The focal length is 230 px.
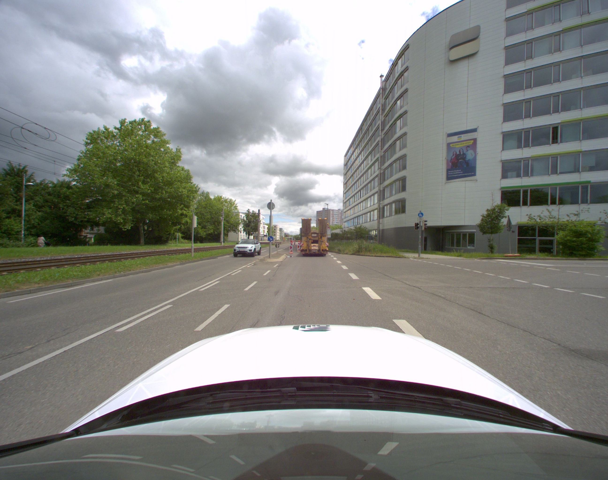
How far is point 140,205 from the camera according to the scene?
2890cm

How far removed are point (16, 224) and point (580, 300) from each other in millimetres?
41589

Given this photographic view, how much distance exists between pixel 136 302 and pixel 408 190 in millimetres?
34971

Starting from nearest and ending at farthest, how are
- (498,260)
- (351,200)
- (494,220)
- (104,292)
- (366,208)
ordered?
(104,292) < (498,260) < (494,220) < (366,208) < (351,200)

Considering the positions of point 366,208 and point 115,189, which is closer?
point 115,189

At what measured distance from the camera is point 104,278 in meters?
8.68

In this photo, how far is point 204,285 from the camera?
762 cm

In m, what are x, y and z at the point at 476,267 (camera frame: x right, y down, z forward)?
(8.87, 1.47, 11.96)

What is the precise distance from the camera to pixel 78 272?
331 inches

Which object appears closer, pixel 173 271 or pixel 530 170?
pixel 173 271

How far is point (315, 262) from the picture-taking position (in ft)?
51.2

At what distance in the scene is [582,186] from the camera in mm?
23476

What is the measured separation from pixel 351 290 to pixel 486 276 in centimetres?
638

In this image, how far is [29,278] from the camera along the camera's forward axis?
737cm

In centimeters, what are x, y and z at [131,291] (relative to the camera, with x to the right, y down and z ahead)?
(-519, 154, 668)

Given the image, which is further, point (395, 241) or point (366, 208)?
point (366, 208)

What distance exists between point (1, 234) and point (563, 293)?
4214cm

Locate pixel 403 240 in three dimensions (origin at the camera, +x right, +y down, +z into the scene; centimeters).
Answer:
(1437, 29, 3421)

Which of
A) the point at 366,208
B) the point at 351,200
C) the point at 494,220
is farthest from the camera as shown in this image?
the point at 351,200

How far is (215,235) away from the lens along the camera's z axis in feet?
260

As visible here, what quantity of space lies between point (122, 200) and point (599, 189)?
5416 cm

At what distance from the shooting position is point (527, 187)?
25.5m

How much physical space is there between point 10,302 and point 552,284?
15.6 meters
